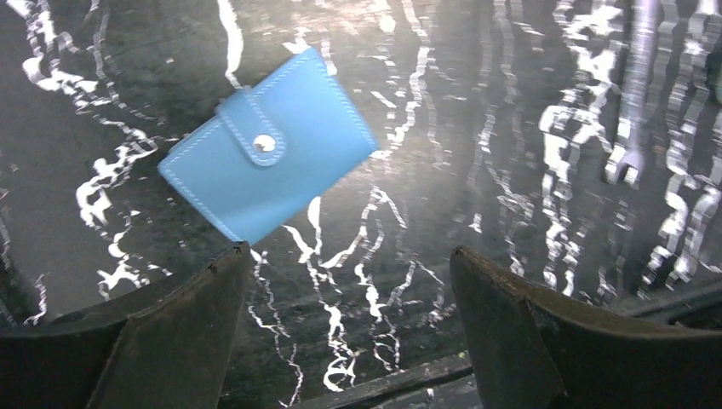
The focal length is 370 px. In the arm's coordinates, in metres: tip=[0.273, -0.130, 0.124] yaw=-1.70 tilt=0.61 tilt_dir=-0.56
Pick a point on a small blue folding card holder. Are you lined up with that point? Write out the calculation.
Small blue folding card holder: at (284, 141)
Spot straight below the gripper: (312, 195)
Error right in the picture ≈ -0.016 m
Error up in the picture ≈ 0.034 m
Picture right, in the arm's axes = (cos(yaw), sin(yaw)) = (cos(-1.70), sin(-1.70)) = (-0.129, -0.992)
Picture up, in the arm's axes = (-sin(yaw), cos(yaw)) = (0.992, -0.129)
Move = error right × picture right + error up × picture up = -0.016 × (-0.129, -0.992) + 0.034 × (0.992, -0.129) = (0.036, 0.011) m
New position = tip + move = (0.273, -0.130) + (0.036, 0.011) = (0.309, -0.119) m
Length of the move = √(0.036² + 0.011²) = 0.038 m
Lined up (within 0.02 m)? 0.038 ≥ 0.02, so no
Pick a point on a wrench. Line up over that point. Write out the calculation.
Wrench: at (627, 155)
Spot straight below the gripper: (312, 195)
Error right in the picture ≈ 0.275 m
Error up in the picture ≈ 0.009 m
Picture right, in the arm's axes = (cos(yaw), sin(yaw)) = (cos(-1.70), sin(-1.70)) = (-0.129, -0.992)
Picture up, in the arm's axes = (-sin(yaw), cos(yaw)) = (0.992, -0.129)
Move = error right × picture right + error up × picture up = 0.275 × (-0.129, -0.992) + 0.009 × (0.992, -0.129) = (-0.027, -0.274) m
New position = tip + move = (0.273, -0.130) + (-0.027, -0.274) = (0.246, -0.404) m
Length of the move = √((-0.027)² + (-0.274)²) = 0.275 m
Lined up before the move (within 0.02 m)? 0.275 ≥ 0.02, so no
